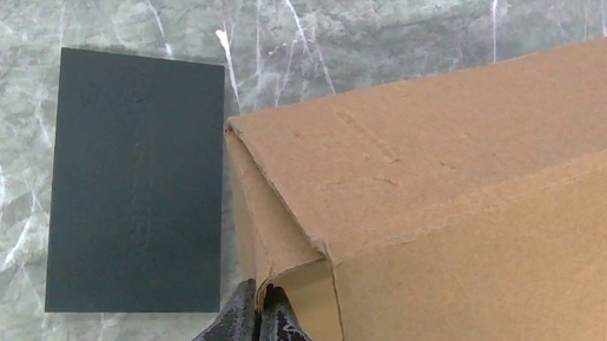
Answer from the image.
> In normalised coordinates running from -1 at the left edge to +1 at the right edge, is the box at pixel (510,218)'s horizontal coordinate positive or negative?
Positive.
> Would taping a card over the left half of the image leave the box at pixel (510,218) mostly uncovered?
Yes.
